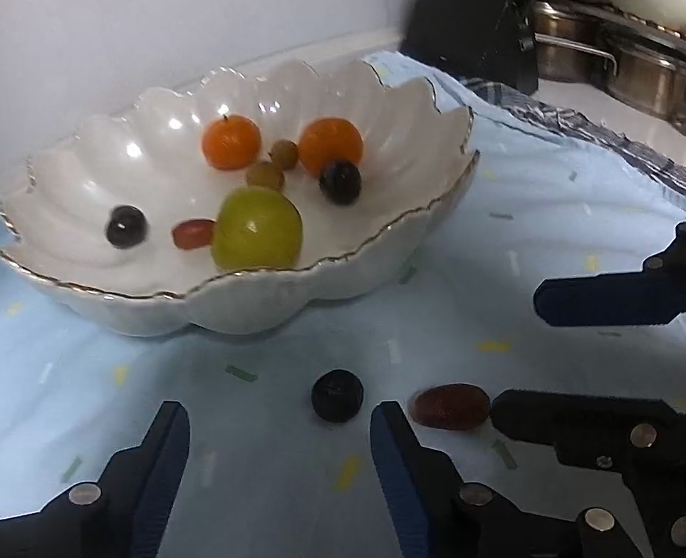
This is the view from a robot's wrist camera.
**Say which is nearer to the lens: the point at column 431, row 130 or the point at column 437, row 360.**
point at column 437, row 360

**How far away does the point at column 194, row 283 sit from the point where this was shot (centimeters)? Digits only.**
22.7

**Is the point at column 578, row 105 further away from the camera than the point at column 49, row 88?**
Yes

